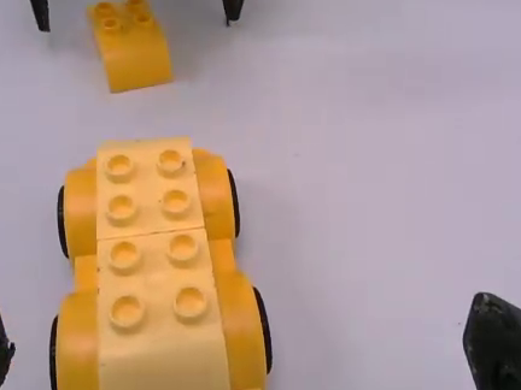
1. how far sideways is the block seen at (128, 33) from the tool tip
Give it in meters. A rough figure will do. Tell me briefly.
0.05 meters left, roughly.
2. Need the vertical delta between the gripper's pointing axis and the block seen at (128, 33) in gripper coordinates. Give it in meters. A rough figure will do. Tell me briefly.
A correction of 0.02 meters up.
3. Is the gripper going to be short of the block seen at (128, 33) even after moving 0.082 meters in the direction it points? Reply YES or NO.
YES
